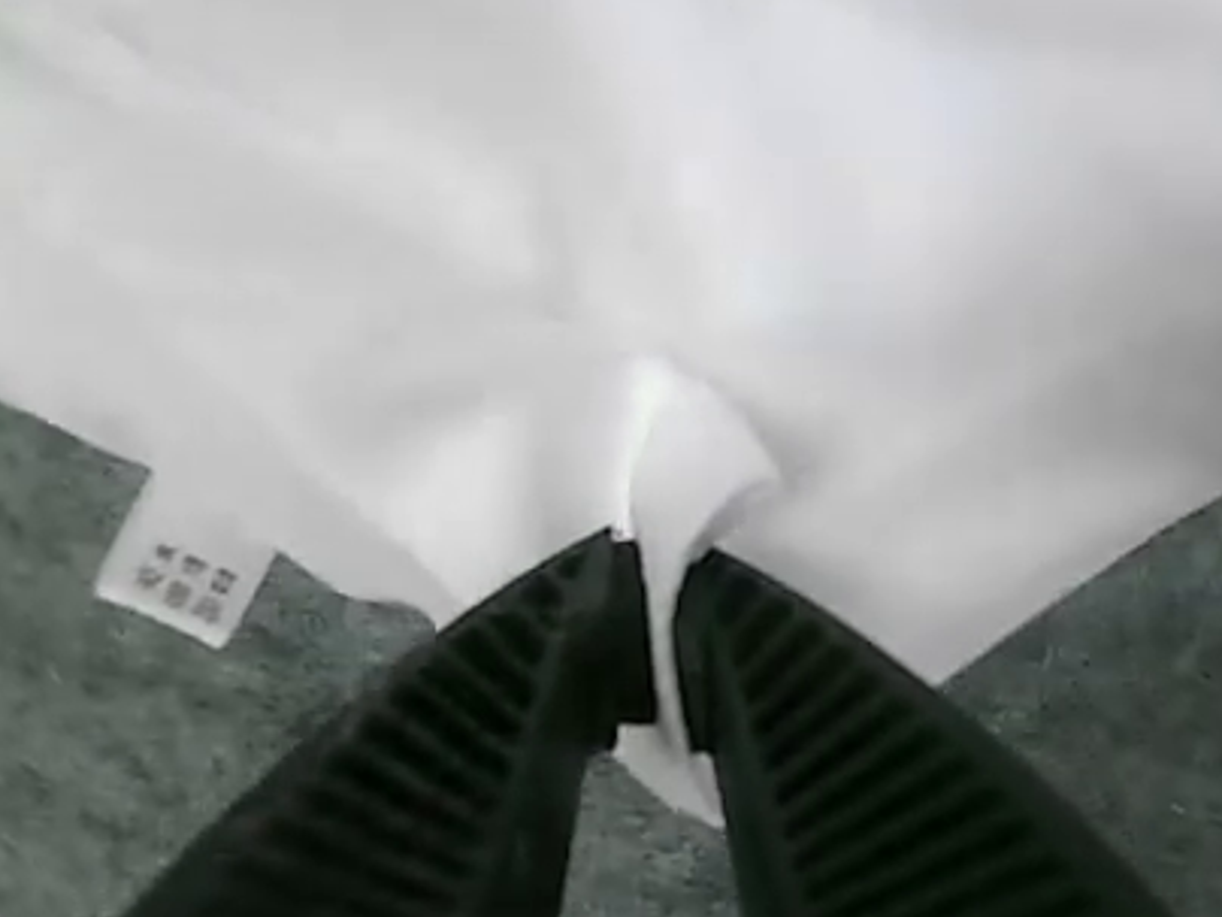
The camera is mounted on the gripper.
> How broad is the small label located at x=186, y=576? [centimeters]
around 2.0 cm
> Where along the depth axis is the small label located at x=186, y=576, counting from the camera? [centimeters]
around 19.1 cm
